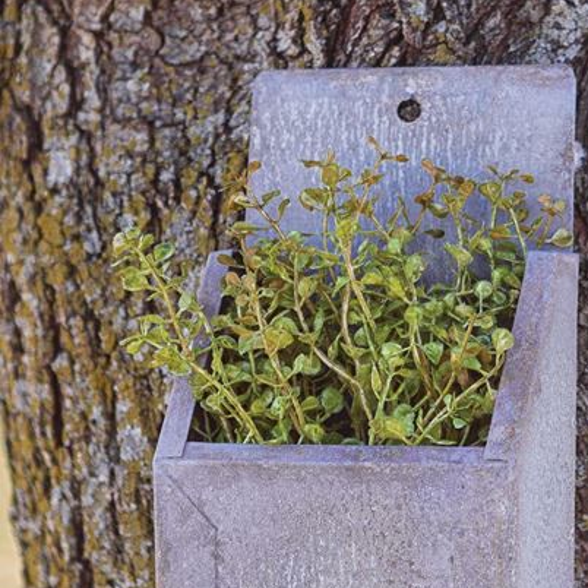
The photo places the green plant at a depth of 79.5 cm.
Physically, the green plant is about 17.1 cm in length.
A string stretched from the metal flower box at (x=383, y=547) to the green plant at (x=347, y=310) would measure 9.4 cm.
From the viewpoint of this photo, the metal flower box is 77.0 cm away.
